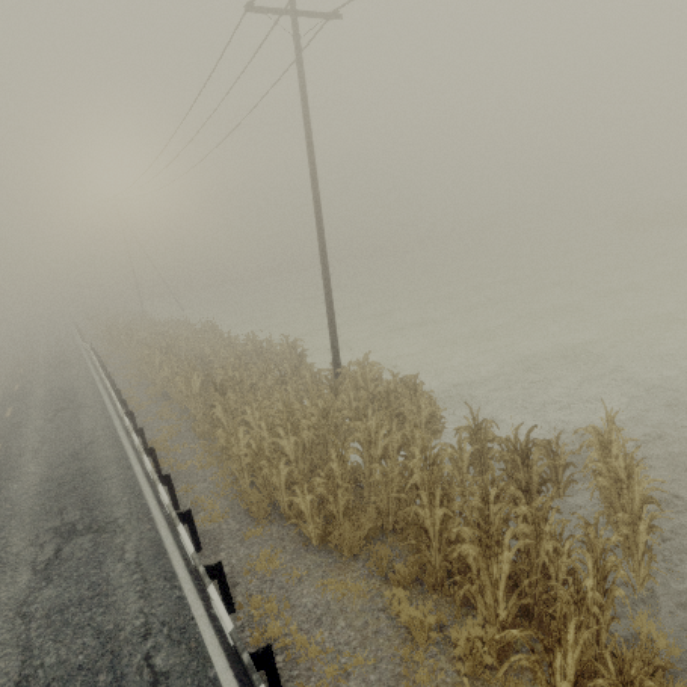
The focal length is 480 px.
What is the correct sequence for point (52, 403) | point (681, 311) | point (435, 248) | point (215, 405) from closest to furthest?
point (215, 405) < point (681, 311) < point (52, 403) < point (435, 248)

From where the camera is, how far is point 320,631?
7.01m

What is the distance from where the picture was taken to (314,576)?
8235 mm

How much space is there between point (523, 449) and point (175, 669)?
603 centimetres

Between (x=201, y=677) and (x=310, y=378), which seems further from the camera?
(x=310, y=378)

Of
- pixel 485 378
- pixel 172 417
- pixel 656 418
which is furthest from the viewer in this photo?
pixel 172 417

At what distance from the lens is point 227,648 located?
7016 mm

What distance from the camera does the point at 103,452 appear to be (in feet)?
50.0

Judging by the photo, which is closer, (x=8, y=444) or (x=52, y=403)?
(x=8, y=444)

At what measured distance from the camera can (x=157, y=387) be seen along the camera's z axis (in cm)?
2049

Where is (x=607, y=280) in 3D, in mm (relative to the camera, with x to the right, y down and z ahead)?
(16903, -4054, 29853)

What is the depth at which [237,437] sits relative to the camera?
11350mm

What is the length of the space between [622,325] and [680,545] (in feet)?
47.9

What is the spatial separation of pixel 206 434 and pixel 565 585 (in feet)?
37.2

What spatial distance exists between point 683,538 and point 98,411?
63.6 feet

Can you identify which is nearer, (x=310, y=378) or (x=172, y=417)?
(x=310, y=378)

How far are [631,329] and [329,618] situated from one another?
17402mm

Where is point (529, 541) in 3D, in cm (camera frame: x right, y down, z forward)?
(237, 250, 606)

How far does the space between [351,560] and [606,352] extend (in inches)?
514

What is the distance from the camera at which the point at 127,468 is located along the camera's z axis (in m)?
13.7

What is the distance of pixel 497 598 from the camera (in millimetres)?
6181
